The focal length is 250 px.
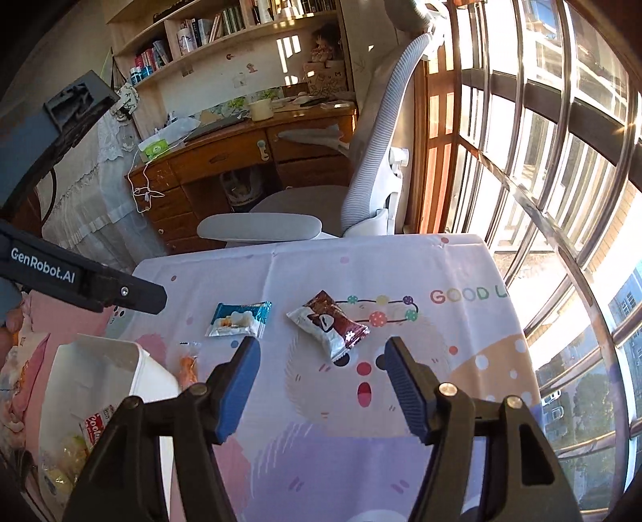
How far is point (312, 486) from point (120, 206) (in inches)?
59.51

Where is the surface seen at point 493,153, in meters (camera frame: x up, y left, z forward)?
(0.254, -0.356, 0.370)

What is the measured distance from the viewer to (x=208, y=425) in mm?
59

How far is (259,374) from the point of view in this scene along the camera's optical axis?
24.4 cm

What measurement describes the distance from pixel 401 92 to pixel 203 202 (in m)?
1.20

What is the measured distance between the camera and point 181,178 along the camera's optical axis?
3.105 ft

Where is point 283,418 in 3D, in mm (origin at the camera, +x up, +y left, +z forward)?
(-139, 38, 210)

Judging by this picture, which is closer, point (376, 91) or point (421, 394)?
point (421, 394)

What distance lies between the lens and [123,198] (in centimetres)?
99.3

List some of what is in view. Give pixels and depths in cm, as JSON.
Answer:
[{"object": "brown-and-white snack packet", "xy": [327, 323], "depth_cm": 25.2}, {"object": "cartoon-print tabletop", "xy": [462, 341], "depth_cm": 22.9}]

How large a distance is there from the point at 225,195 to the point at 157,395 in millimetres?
1416

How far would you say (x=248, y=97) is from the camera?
3.578ft

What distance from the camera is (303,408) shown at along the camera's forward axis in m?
0.21

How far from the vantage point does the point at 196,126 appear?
110.7 centimetres

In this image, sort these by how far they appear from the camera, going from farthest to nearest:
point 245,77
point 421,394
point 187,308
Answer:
1. point 245,77
2. point 187,308
3. point 421,394

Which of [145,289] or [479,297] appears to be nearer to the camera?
[145,289]

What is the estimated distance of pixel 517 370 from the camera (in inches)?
7.47

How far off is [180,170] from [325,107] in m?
0.69
